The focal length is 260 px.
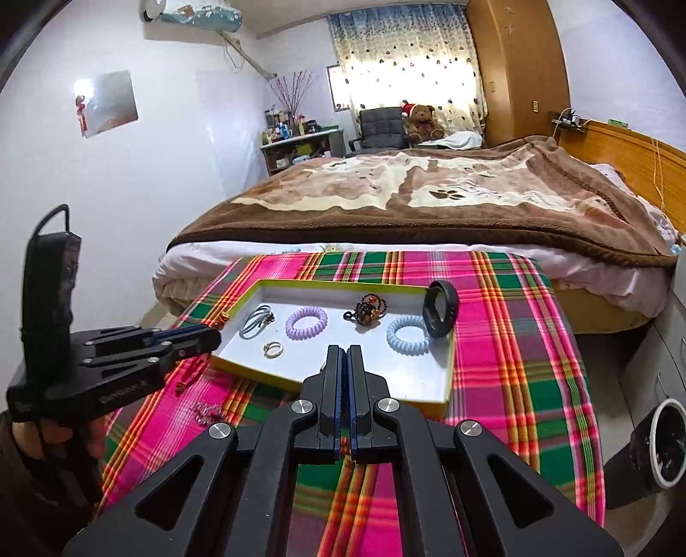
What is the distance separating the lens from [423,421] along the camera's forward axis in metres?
0.070

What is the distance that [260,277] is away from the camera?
0.455 m

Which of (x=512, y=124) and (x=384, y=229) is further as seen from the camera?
(x=512, y=124)

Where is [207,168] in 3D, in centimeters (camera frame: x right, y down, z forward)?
(-99.5, -88.9, 163.6)

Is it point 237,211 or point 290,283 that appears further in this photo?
point 237,211

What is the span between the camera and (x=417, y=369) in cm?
24.8

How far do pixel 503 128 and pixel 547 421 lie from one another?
2.201 meters

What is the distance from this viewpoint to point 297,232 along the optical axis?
2.093ft

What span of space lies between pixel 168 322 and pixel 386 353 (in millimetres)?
1445

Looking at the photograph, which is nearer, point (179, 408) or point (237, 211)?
point (179, 408)

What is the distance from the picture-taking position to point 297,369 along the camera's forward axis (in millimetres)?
275

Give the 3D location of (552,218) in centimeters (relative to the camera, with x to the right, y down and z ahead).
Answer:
(48.3, -15.8, 44.7)

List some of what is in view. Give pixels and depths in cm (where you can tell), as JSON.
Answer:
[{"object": "yellow-rimmed white tray", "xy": [446, 386], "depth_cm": 20.6}, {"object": "bin", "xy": [663, 446]}, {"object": "silver beaded bracelet", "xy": [206, 414]}]

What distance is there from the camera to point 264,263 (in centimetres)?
49.2

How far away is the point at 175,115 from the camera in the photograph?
4.008 feet

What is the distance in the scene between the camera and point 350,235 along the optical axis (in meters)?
0.593

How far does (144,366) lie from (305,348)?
0.651 ft

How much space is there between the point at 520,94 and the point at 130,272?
272.5 centimetres
